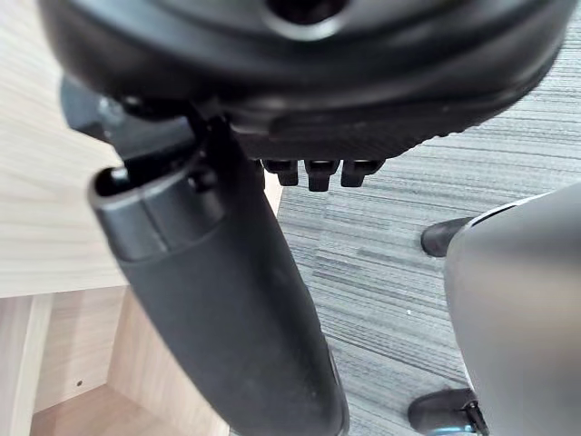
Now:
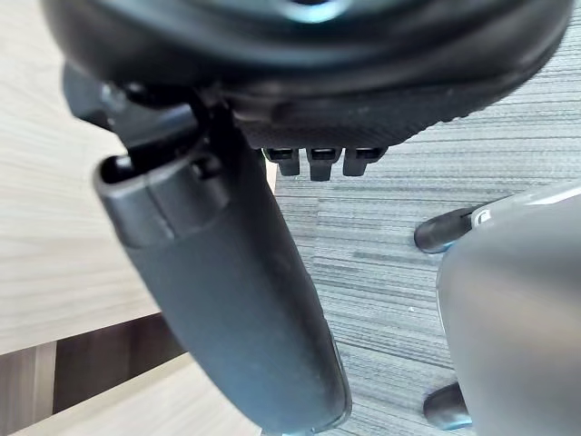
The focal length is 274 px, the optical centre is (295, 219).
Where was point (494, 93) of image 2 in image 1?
on the gripper
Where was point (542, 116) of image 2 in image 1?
[564, 136]
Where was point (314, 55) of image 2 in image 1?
moved
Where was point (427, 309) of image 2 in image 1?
[424, 314]
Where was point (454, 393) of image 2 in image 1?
[443, 400]
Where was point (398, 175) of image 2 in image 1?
[412, 177]
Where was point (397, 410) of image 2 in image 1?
[381, 410]
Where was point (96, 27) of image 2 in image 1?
on the gripper
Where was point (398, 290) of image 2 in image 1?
[398, 292]
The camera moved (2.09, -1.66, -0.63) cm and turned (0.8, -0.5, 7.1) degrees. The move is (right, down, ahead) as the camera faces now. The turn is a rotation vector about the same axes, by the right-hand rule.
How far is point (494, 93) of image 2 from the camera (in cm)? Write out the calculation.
Same point in image 1: it moves with the camera, so can't triangulate
Estimated depth: about 5.3 cm
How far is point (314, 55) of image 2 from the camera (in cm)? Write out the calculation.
Same point in image 1: it moved, so can't triangulate
Estimated depth: about 4.4 cm
